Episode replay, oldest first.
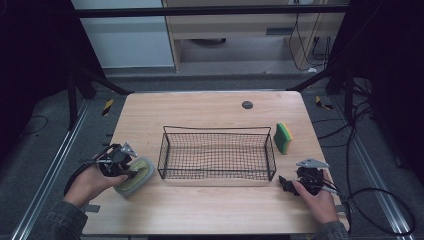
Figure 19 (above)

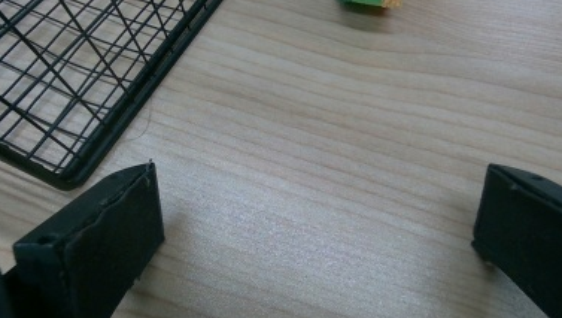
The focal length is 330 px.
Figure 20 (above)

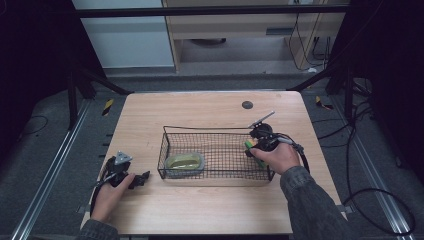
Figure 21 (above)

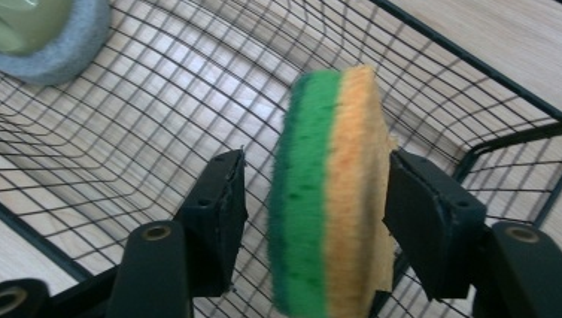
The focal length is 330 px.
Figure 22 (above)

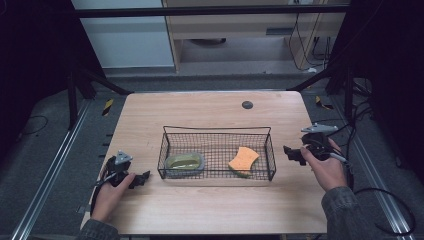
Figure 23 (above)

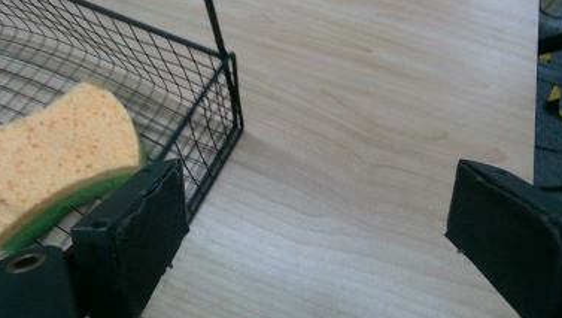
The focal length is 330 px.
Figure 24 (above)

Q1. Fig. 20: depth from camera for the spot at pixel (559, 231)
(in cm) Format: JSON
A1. {"result_cm": 6.0}

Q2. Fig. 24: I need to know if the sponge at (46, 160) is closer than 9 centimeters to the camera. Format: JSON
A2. {"result": false}

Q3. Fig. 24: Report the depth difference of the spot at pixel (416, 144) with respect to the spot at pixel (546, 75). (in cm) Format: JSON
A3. {"result_cm": -80.0}

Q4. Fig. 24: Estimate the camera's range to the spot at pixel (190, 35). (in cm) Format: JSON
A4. {"result_cm": 27.5}

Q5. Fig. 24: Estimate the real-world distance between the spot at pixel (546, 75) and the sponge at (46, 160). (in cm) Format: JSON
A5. {"result_cm": 134.1}

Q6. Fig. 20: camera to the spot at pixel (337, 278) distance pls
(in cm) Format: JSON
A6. {"result_cm": 8.9}

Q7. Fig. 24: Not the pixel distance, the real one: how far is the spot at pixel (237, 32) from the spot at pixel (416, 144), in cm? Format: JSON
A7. {"result_cm": 17.4}

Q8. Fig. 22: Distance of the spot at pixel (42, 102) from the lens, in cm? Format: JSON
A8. {"result_cm": 20.5}

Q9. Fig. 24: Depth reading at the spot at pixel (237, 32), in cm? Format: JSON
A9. {"result_cm": 27.9}

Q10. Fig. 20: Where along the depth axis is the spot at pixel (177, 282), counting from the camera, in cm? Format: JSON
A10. {"result_cm": 9.0}

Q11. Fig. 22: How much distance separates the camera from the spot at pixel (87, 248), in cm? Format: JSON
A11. {"result_cm": 19.2}

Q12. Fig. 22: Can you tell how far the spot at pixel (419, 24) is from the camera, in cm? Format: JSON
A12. {"result_cm": 11.8}

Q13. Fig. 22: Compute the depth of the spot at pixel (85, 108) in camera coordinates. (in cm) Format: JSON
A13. {"result_cm": 20.3}

